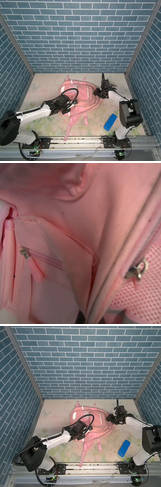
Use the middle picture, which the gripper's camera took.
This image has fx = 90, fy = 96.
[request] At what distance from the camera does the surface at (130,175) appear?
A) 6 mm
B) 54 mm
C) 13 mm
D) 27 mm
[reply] B) 54 mm
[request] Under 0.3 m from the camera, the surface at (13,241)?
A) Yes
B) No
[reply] A) Yes
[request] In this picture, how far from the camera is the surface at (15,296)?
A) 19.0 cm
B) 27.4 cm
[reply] A) 19.0 cm
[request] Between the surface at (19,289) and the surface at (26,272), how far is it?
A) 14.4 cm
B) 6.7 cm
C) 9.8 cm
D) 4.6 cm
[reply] D) 4.6 cm
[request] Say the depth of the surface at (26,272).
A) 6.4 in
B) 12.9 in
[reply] A) 6.4 in
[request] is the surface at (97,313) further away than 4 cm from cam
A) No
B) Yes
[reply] B) Yes
